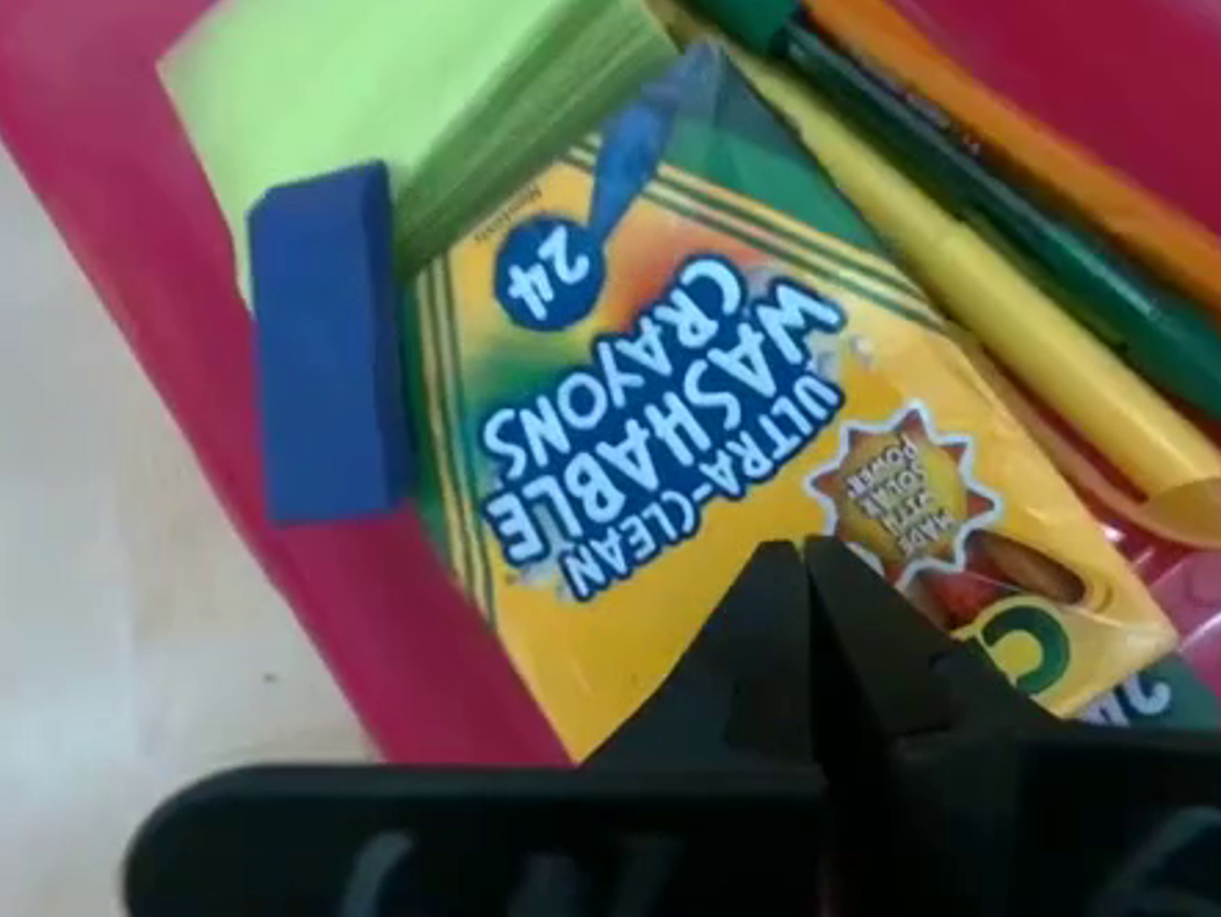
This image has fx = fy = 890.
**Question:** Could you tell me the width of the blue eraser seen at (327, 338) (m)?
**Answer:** About 0.021 m

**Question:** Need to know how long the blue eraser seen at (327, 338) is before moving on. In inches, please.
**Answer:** About 2.0 in

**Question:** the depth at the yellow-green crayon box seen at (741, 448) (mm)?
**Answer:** About 121 mm

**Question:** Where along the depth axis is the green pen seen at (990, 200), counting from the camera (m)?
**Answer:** About 0.136 m

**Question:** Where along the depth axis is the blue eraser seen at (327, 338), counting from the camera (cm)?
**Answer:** About 12.6 cm

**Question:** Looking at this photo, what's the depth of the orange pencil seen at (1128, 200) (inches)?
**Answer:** About 5.3 in

